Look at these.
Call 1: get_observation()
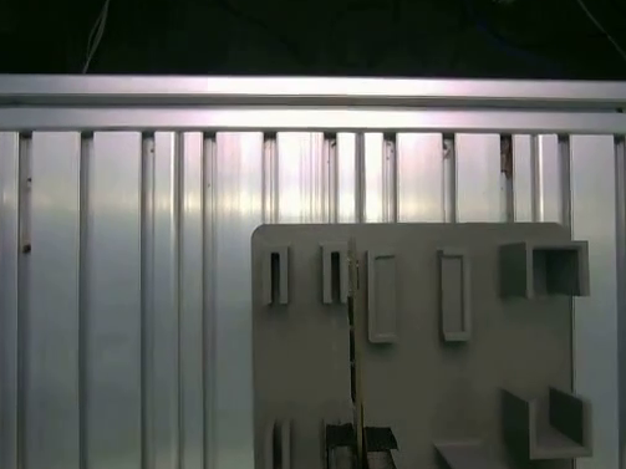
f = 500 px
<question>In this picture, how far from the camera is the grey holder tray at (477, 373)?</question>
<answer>31.1 cm</answer>
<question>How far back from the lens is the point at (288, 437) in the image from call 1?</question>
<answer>30.1 cm</answer>
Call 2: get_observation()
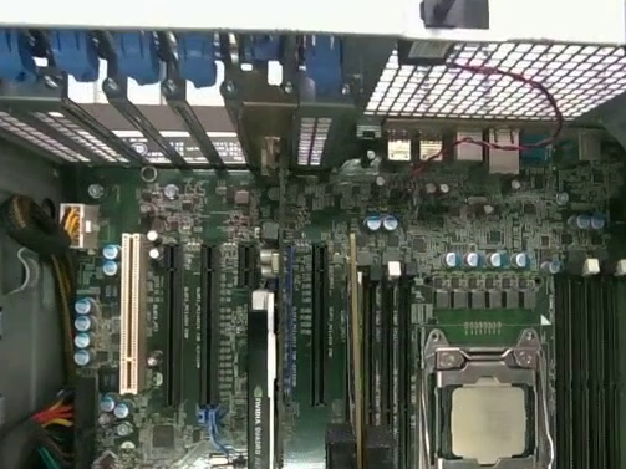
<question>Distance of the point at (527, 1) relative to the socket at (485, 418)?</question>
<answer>21.8 cm</answer>
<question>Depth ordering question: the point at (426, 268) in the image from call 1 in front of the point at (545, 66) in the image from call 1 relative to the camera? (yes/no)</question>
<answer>Yes</answer>
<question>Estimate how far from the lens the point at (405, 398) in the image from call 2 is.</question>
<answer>27.6 cm</answer>
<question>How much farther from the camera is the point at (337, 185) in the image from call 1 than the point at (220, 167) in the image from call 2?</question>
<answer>4.7 cm</answer>
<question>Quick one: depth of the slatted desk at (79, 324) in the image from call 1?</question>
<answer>32.0 cm</answer>
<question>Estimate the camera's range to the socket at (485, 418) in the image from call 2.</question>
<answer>27.2 cm</answer>
